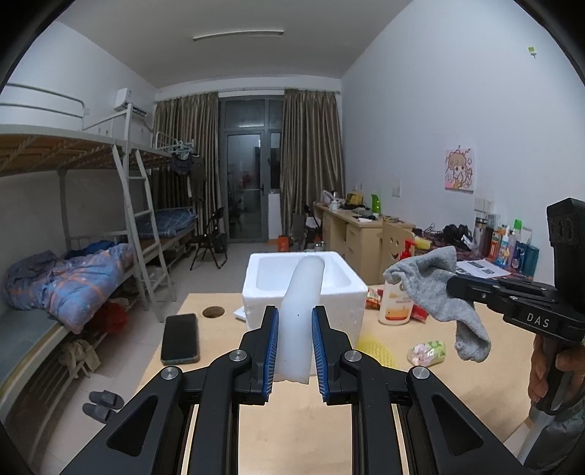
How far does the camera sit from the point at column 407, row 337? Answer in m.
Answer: 0.43 metres
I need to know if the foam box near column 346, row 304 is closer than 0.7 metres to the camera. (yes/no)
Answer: yes
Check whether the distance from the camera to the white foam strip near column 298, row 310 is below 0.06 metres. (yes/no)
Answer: no
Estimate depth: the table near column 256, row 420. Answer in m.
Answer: 0.25 metres
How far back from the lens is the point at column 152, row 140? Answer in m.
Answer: 3.05 metres
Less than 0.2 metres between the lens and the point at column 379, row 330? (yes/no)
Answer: no
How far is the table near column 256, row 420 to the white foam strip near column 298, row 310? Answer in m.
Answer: 0.24 metres
